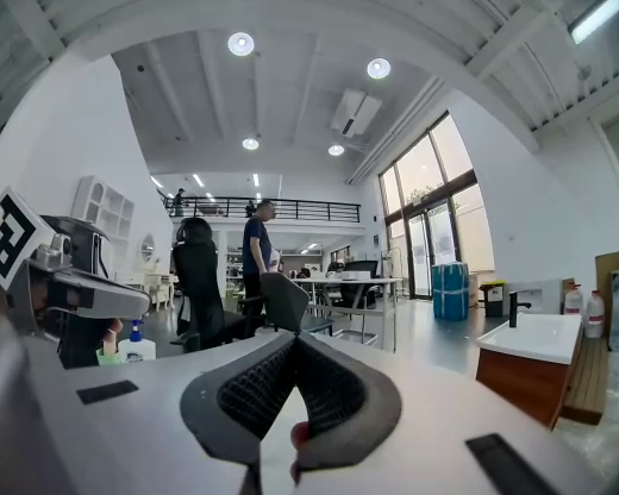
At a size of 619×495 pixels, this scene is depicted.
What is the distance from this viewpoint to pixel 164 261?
3.527 metres

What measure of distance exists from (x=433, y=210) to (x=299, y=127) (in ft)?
16.983

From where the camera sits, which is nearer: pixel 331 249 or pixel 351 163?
pixel 351 163

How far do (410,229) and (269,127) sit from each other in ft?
19.583

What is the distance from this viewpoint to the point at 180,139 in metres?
5.703

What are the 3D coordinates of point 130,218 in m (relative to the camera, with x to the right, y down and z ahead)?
(-3.026, -0.490, 2.223)

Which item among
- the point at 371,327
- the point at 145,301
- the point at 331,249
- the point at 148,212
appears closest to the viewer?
the point at 145,301

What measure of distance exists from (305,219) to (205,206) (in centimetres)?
405.7

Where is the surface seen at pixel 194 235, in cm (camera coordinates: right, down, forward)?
(-71.4, -7.7, 99.6)

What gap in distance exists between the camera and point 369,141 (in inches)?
223.69

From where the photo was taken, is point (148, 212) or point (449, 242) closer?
point (148, 212)

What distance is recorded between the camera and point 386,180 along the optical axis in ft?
19.692

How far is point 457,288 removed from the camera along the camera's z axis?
2.374m

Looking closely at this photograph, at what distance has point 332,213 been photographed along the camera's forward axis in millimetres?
7185

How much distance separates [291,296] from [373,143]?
6.234m

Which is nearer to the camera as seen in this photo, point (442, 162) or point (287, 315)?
point (287, 315)

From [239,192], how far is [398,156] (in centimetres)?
713.3

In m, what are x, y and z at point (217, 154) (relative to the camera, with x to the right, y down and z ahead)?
(-3.724, -3.831, 6.312)

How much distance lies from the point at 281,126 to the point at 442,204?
228.98 inches

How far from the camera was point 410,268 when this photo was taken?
4720mm

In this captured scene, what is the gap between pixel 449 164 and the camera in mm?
3434

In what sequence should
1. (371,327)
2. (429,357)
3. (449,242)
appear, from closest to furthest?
1. (429,357)
2. (371,327)
3. (449,242)

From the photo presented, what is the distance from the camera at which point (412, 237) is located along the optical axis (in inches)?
188.27
